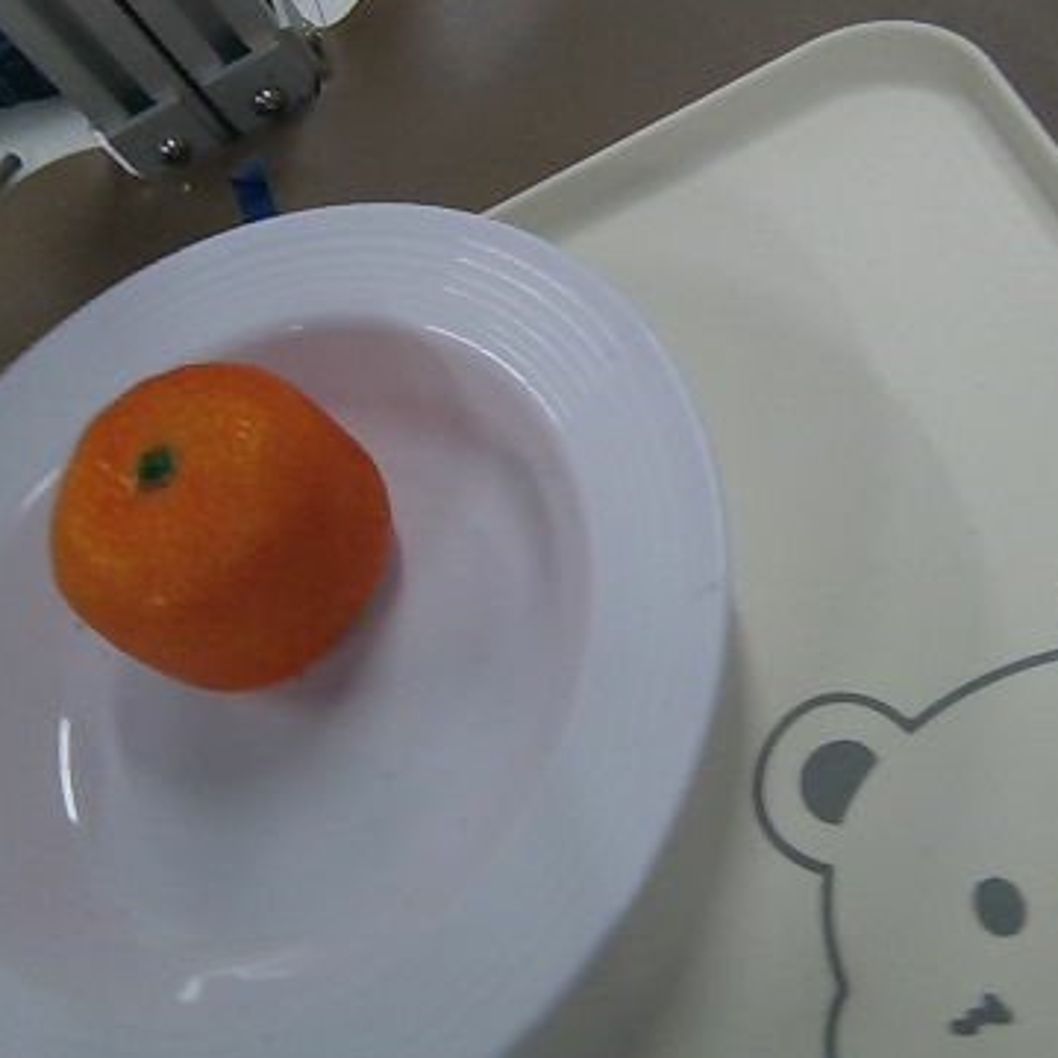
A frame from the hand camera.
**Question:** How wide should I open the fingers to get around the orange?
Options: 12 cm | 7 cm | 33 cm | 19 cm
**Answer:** 7 cm

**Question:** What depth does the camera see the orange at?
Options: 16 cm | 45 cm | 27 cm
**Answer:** 27 cm

